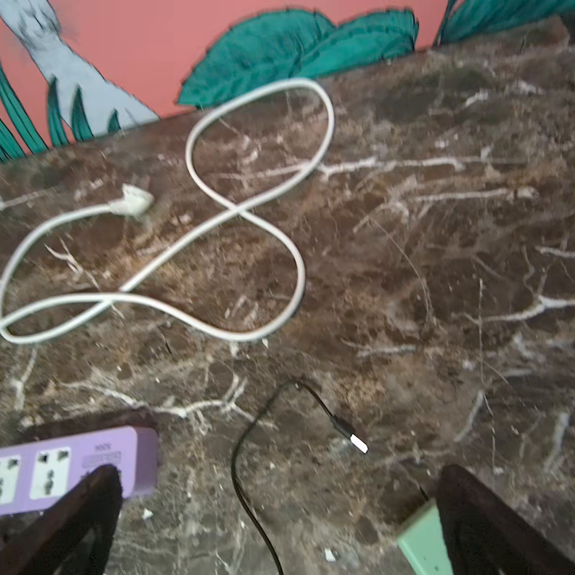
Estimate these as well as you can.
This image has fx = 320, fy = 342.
> From the fingertips, how far forward (along the gripper axis) is the marble, in cm? No need to be exact.
~16 centimetres
> Is the purple power strip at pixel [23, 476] within a radius of 40 centimetres around the gripper fingertips?
yes
> Measure the sideways offset of the marble from the jaws. I need it in cm. No need to be exact.
right 19 centimetres
